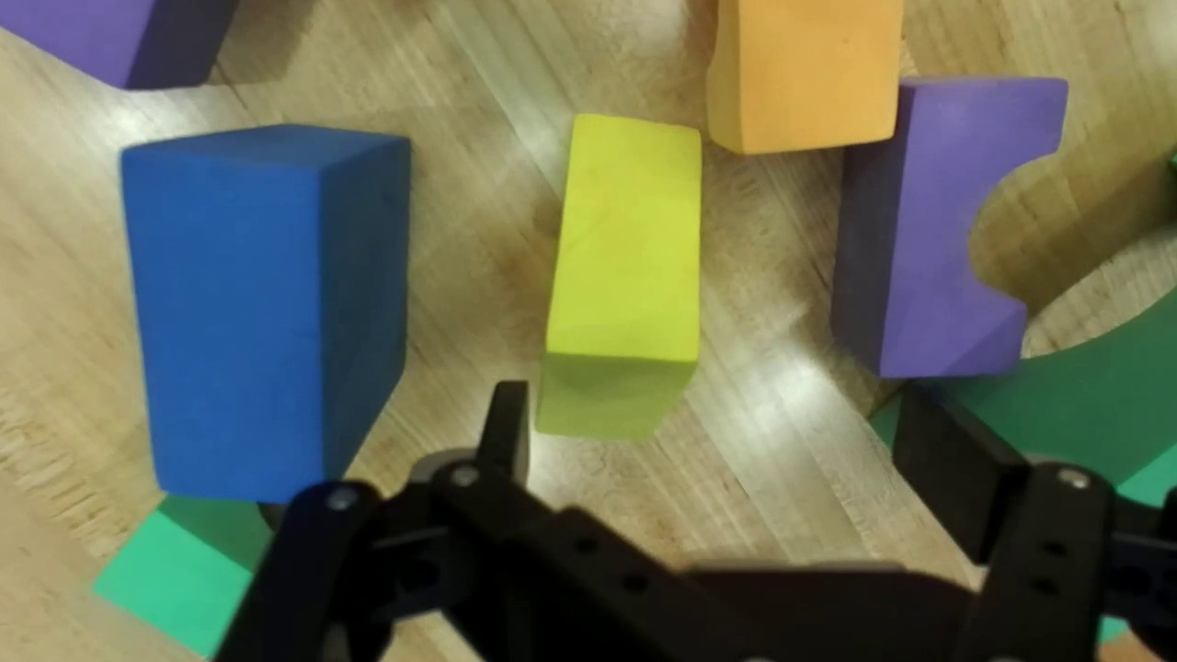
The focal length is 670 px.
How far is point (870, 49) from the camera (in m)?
0.154
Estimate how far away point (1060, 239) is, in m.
0.209
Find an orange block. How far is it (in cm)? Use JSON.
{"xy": [810, 83], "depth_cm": 15.7}
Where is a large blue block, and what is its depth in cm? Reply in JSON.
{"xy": [239, 312], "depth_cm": 13.4}
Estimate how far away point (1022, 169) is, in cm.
20.2
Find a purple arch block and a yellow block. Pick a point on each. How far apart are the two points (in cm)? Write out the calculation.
Purple arch block: at (955, 211), depth ~ 16.8 cm
Yellow block: at (629, 257), depth ~ 17.4 cm
Gap across the image ~ 8.1 cm
Depth gap = 17.4 - 16.8 = 0.6 cm
Straight-line distance = sqrt(gap across the image**2 + depth gap**2) = sqrt(8.1**2 + 0.6**2) = 8.1 cm
